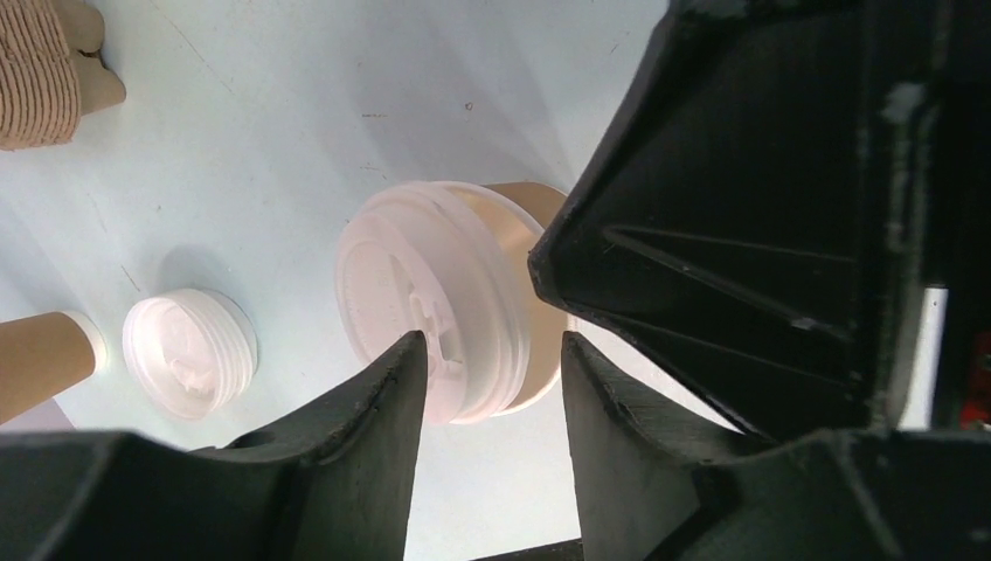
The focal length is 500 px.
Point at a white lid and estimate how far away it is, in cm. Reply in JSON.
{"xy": [191, 345], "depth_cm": 35.3}
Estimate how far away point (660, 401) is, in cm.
9.3
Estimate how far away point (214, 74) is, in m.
0.307
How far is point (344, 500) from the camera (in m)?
0.069
